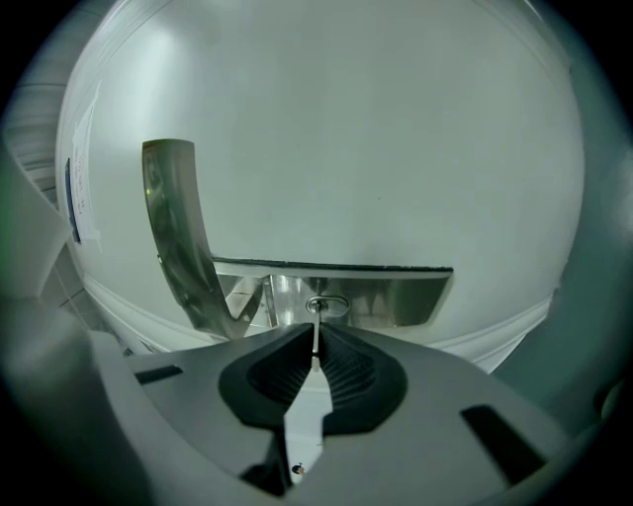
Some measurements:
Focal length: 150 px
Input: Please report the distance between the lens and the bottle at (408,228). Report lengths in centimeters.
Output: I can't tell, because I don't see any bottle.
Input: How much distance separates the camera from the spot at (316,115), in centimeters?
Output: That's 8.5 cm.
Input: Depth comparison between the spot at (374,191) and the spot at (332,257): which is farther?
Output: Probably the spot at (332,257).
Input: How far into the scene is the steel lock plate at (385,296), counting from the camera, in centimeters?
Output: 13.2 cm from the camera.
